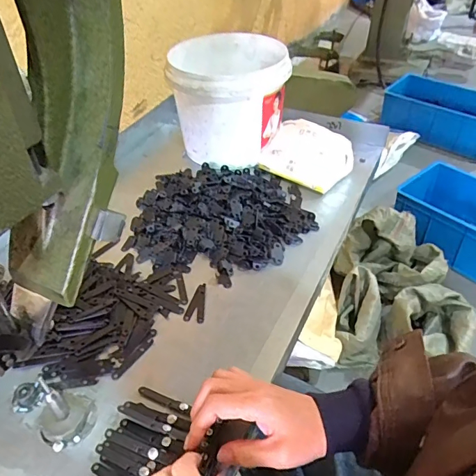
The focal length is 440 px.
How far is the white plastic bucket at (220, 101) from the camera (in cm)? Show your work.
Edges: (229, 33), (229, 167)
Real size ≈ 21.6 cm
Apparent size = 167 - 33 = 134 px
Depth = focal length · real size / apparent size = 440 · 21.6 / 134 = 70.9 cm
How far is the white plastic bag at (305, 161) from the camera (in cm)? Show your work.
Edges: (272, 139), (350, 172)
Real size ≈ 12.6 cm
Apparent size = √((350 - 272)² + (172 - 139)²) = 85 px
Depth = focal length · real size / apparent size = 440 · 12.6 / 85 = 65.2 cm
